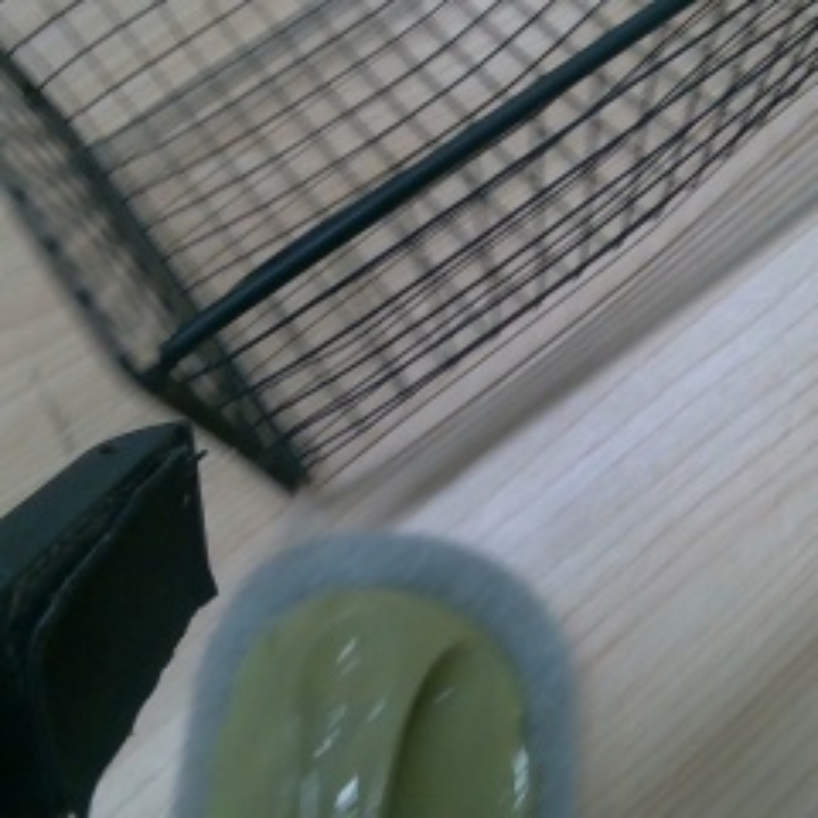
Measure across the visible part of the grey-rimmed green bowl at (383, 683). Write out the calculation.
Real size ≈ 8.8 cm
Edge pixels: (195, 676), (570, 676)
Size in the image = 570 - 195 = 375 px
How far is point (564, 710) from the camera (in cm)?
16.3
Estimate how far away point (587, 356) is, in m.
0.190
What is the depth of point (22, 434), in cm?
20.3
